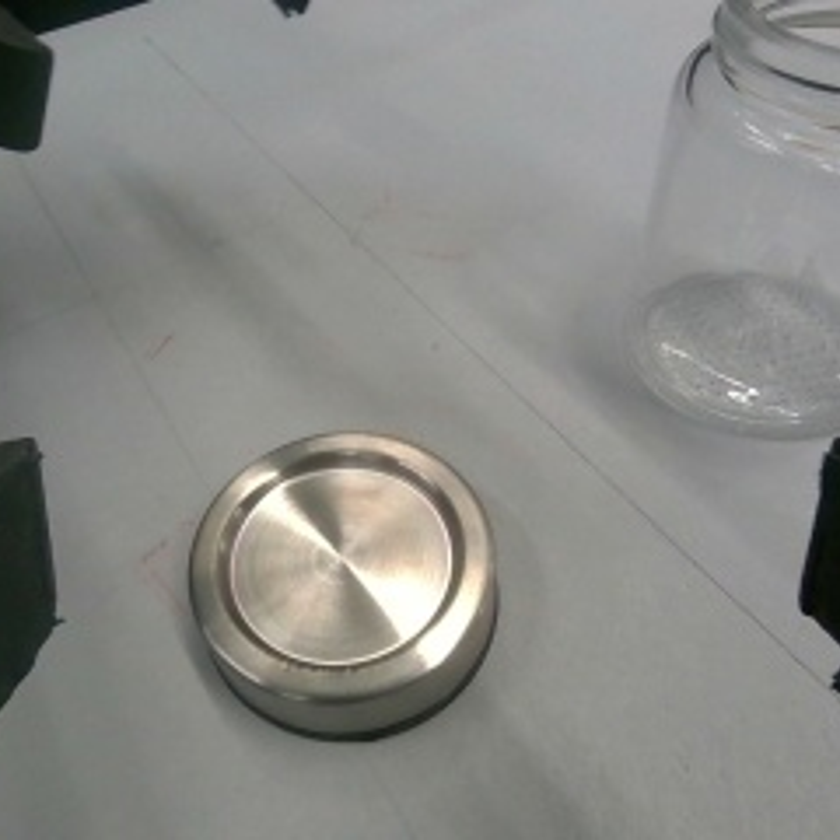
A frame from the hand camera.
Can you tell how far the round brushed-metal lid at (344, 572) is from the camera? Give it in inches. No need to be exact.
The range from the camera to the round brushed-metal lid at (344, 572) is 7 in.
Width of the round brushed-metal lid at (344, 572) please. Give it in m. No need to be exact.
From the image, the width of the round brushed-metal lid at (344, 572) is estimated at 0.07 m.
